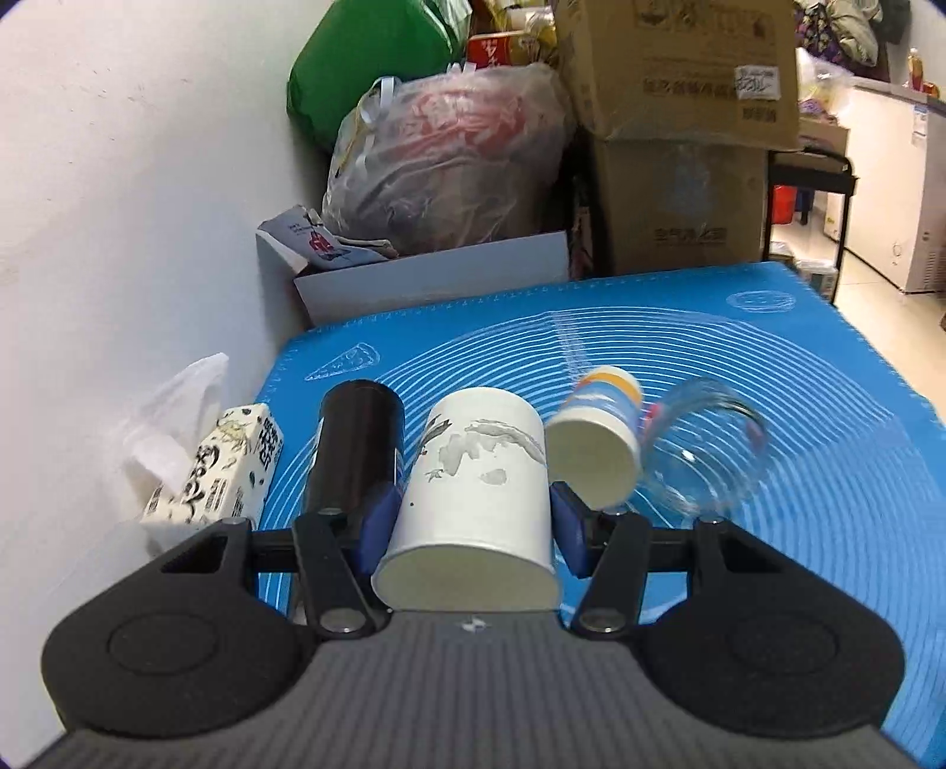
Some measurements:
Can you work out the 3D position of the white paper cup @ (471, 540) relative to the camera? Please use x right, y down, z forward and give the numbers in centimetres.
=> (-0.1, 3.7, 10.1)
